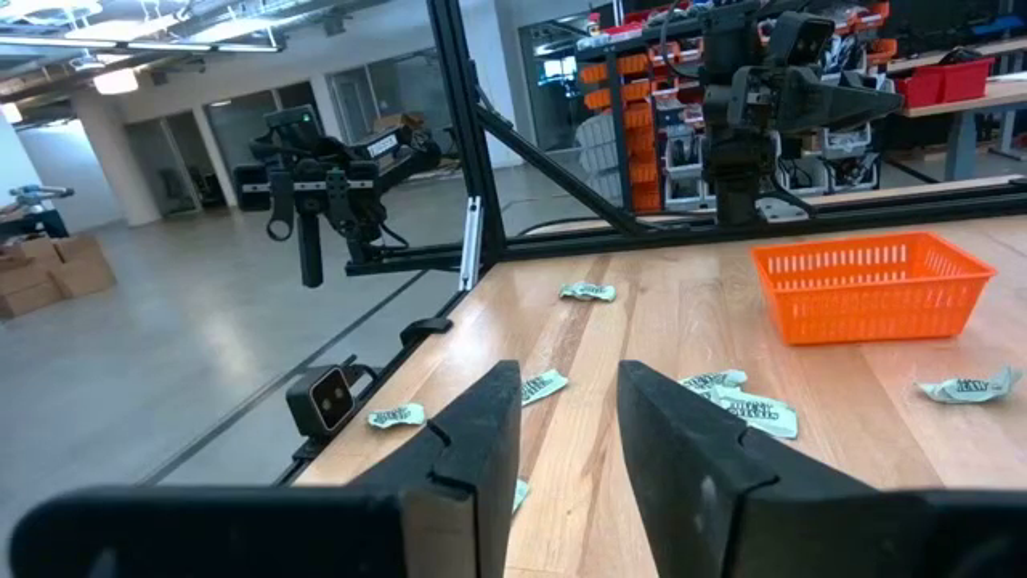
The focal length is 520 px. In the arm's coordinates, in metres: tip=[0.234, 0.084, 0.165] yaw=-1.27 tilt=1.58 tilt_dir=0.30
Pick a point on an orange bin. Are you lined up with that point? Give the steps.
Orange bin: pixel (886, 286)
Where the gripper would land, going straight down: below the picture
Error right in the picture ≈ 0.247 m
Error up in the picture ≈ 0.270 m
Picture right, in the arm's axes = (cos(yaw), sin(yaw)) = (cos(-1.27), sin(-1.27)) = (0.296, -0.955)
Picture up, in the arm's axes = (-sin(yaw), cos(yaw)) = (0.955, 0.296)
Move = error right × picture right + error up × picture up = 0.247 × (0.296, -0.955) + 0.270 × (0.955, 0.296) = (0.331, -0.156) m
Target = tip + move = (0.234, 0.084) + (0.331, -0.156) = (0.565, -0.072) m
Distance to move = √(0.331² + (-0.156)²) = 0.366 m
Lined up (within 0.02 m)? 0.366 ≥ 0.02, so no
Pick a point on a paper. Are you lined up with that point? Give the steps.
Paper: pixel (957, 390)
Where the gripper would land, going straight down: below the picture
Error right in the picture ≈ 0.247 m
Error up in the picture ≈ 0.198 m
Picture right, in the arm's axes = (cos(yaw), sin(yaw)) = (cos(-1.27), sin(-1.27)) = (0.296, -0.955)
Picture up, in the arm's axes = (-sin(yaw), cos(yaw)) = (0.955, 0.296)
Move = error right × picture right + error up × picture up = 0.247 × (0.296, -0.955) + 0.198 × (0.955, 0.296) = (0.262, -0.177) m
Target = tip + move = (0.234, 0.084) + (0.262, -0.177) = (0.496, -0.093) m
Distance to move = √(0.262² + (-0.177)²) = 0.316 m
Lined up (within 0.02 m)? 0.316 ≥ 0.02, so no
